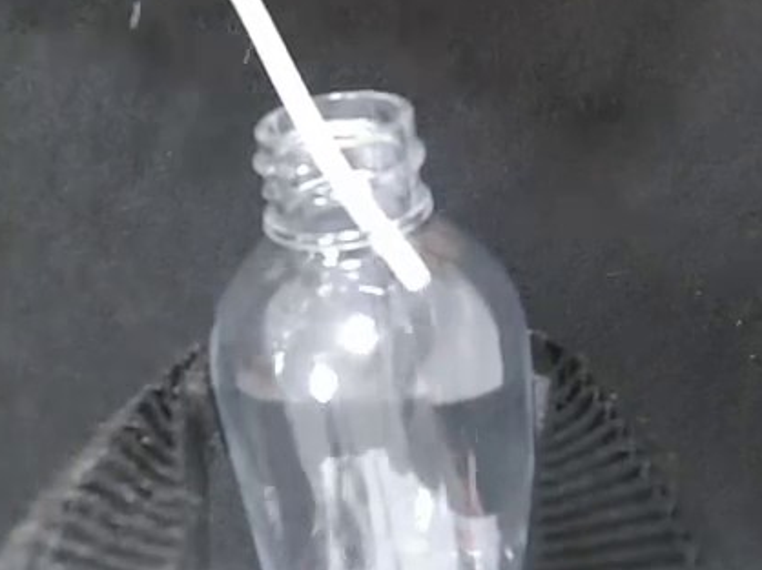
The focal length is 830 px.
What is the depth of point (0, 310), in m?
0.172
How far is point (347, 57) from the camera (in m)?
0.170
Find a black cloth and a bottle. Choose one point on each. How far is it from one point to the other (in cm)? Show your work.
Black cloth: pixel (702, 141), depth ≈ 17.6 cm
Bottle: pixel (378, 408), depth ≈ 10.9 cm
Gap across the image ≈ 8.2 cm
Depth gap = 17.6 − 10.9 = 6.7 cm
Straight-line distance = √(gap across the image² + depth gap²) = √(8.2² + 6.7²) = 10.6 cm
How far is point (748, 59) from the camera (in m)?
0.175
